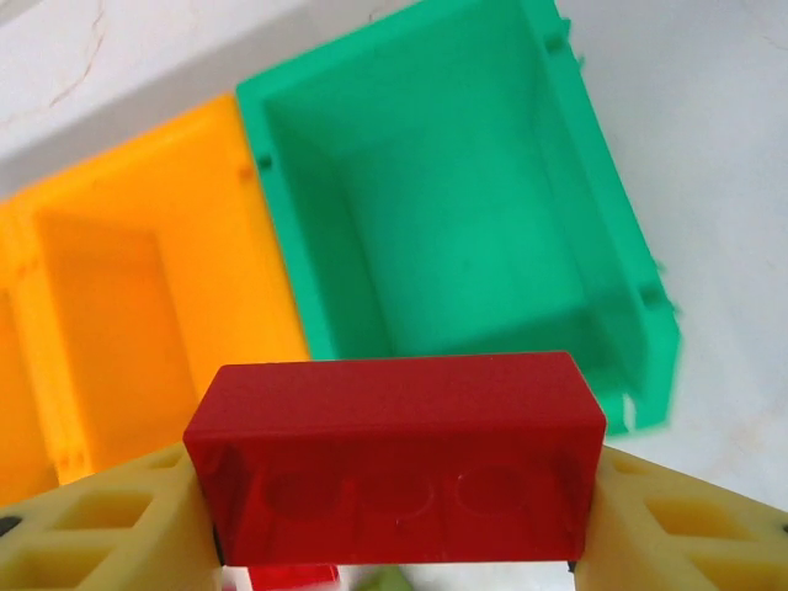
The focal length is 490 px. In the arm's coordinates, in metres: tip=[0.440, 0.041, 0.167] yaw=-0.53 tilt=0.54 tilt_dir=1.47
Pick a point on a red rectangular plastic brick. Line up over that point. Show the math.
Red rectangular plastic brick: pixel (394, 456)
Where the gripper would land: (398, 468)
Error right in the picture ≈ 0.004 m
Error up in the picture ≈ 0.009 m
Picture right, in the arm's axes = (cos(yaw), sin(yaw)) = (cos(-0.53), sin(-0.53)) = (0.863, -0.506)
Picture up, in the arm's axes = (-sin(yaw), cos(yaw)) = (0.506, 0.863)
Move = error right · picture right + error up · picture up = 0.004 · (0.863, -0.506) + 0.009 · (0.506, 0.863) = (0.008, 0.006) m
Goal = tip + move = (0.440, 0.041) + (0.008, 0.006) = (0.448, 0.047) m
Distance to move = √(0.008² + 0.006²) = 0.010 m
Lined up before the move (within 0.02 m)? 0.010 < 0.02, so yes
